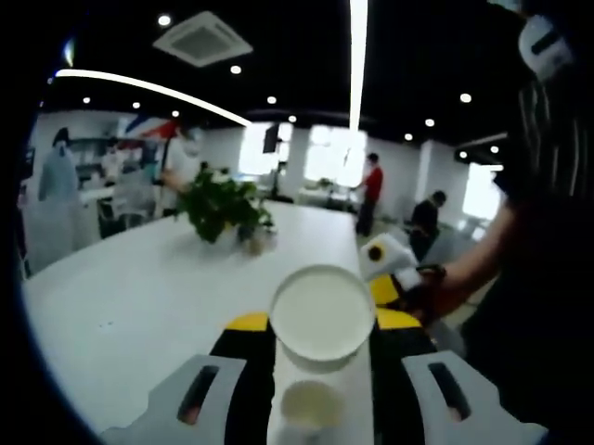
Is the white paper cup @ x=322, y=311 nearer the camera than the spot at x=388, y=180, or is it the reverse? Tell me briefly. The white paper cup @ x=322, y=311, it seems.
Depth estimate for the potted plant @ x=223, y=209, please. Tell me briefly. Close to 646 mm.
Which is nearest the camera out of the spot at x=330, y=297 and the spot at x=396, y=184? Tell me briefly. Going with the spot at x=330, y=297.
What's the range from the camera to the spot at x=325, y=169? Tell me briefly. Somewhere near 4974 mm.
In terms of distance from the camera, does the spot at x=247, y=176 exceed the spot at x=381, y=329? Yep.
The spot at x=328, y=324 closer than 50 mm to the lens? Nope.
